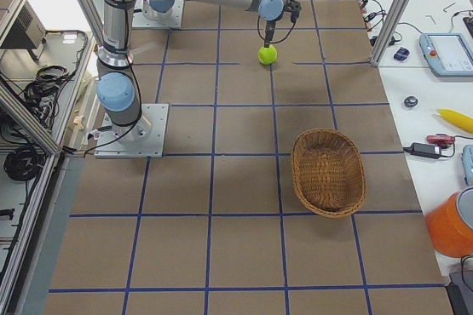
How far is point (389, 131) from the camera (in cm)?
122.7
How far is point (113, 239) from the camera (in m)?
1.025
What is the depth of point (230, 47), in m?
1.478
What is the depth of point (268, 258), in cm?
99.0
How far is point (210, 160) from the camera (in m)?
1.169
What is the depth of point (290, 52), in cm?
145.5
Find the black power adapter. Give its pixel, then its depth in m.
(429, 151), 1.254 m
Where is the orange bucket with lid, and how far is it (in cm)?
(460, 221), 91.9 cm
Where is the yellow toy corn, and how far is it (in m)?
(458, 119), 1.305 m
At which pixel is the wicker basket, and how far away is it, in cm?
(333, 186), 109.6 cm
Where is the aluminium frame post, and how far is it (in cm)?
(375, 60), 137.5 cm
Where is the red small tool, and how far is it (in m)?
(437, 140), 1.279 m
